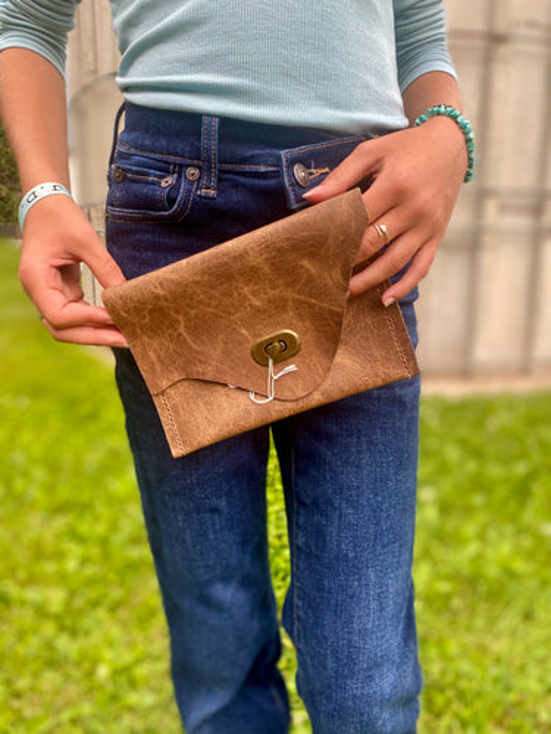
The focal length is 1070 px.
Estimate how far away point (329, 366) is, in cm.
92.7
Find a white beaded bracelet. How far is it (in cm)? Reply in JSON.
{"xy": [37, 197], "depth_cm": 92.3}
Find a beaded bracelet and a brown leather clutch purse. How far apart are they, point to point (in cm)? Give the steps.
Beaded bracelet: pixel (462, 128), depth ~ 92.2 cm
Brown leather clutch purse: pixel (262, 328), depth ~ 92.4 cm
Gap in the image plane ~ 24.2 cm
Depth gap = 92.4 - 92.2 = 0.2 cm
Total distance = sqrt(gap in the image plane**2 + depth gap**2) = sqrt(24.2**2 + 0.2**2) = 24.2 cm
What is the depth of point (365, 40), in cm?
92.0
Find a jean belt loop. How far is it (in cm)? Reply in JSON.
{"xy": [209, 156], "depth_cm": 91.6}
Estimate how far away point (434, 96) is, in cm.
96.8
